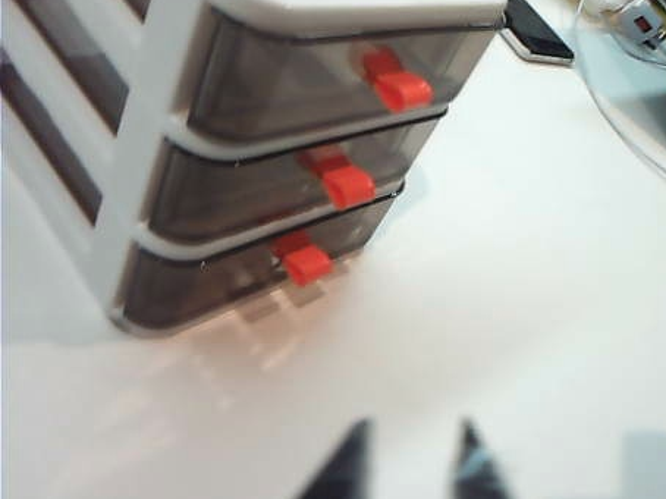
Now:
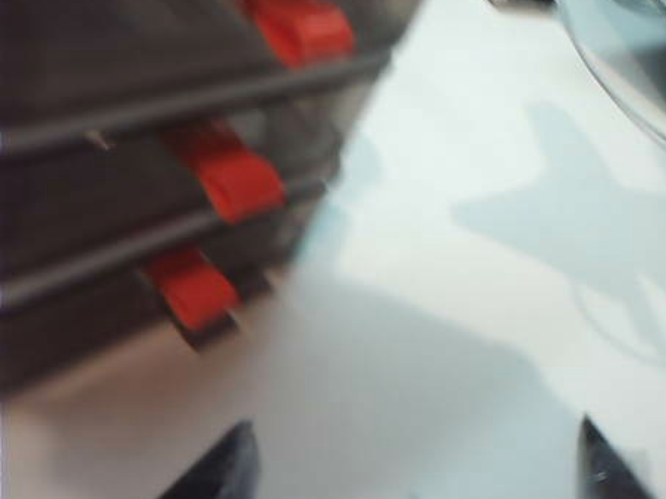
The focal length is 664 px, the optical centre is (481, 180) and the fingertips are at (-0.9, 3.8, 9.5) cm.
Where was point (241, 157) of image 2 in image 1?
[349, 168]
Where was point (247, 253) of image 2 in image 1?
[332, 243]
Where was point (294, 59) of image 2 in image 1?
[396, 107]
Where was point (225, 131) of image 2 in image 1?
[338, 152]
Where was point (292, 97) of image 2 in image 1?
[376, 133]
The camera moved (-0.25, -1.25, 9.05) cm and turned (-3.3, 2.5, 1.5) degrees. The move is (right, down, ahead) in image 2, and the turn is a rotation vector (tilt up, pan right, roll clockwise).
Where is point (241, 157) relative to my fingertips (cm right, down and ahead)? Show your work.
Match in image 1: (349, 168)
Lens distortion: small
Without the rotation = (349, 168) rotated by (3.3, -2.5, -1.5) degrees = (317, 133)
Parallax in x = 317 - 241 = 76 px
Pixels from centre = 317 - 481 = -164 px
Depth = (focal length * move right - pixels from centre * move ahead) / parallax = (664 * (-0.25) - (-164) * 9.05) / 76 = (-166 - (-1484.2)) / 76 = 1318.2 / 76 = 17.3 cm
Right of the camera = (x - centre x) * depth / focal length = (241 - 481) * 17.3 / 664 = -6.3 cm
Down from the camera = (y - centre y) * depth / focal length = (157 - 180) * 17.3 / 664 = -0.6 cm
Offset = (right, down, depth) - fingertips = (-6.3, -0.6, 17.3) - (-0.9, 3.8, 9.5) = (-5.4, -4.4, 7.8) cm
If I closed now, would that point be between the fingertips? no
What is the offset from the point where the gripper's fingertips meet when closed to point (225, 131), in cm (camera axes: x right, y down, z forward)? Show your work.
Match in image 1: (338, 152)
Lens distortion: small
Without the rotation = (338, 152) rotated by (3.3, -2.5, -1.5) degrees = (306, 117)
Parallax in x = 306 - 225 = 81 px
Pixels from centre = 306 - 481 = -175 px
Depth = (focal length * move right - pixels from centre * move ahead) / parallax = (664 * (-0.25) - (-175) * 9.05) / 81 = (-166 - (-1583.75)) / 81 = 1417.75 / 81 = 17.5 cm
Right of the camera = (x - centre x) * depth / focal length = (225 - 481) * 17.5 / 664 = -6.7 cm
Down from the camera = (y - centre y) * depth / focal length = (131 - 180) * 17.5 / 664 = -1.3 cm
Offset = (right, down, depth) - fingertips = (-6.7, -1.3, 17.5) - (-0.9, 3.8, 9.5) = (-5.8, -5.1, 8.0) cm
If I closed now, would that point be between the fingertips? no
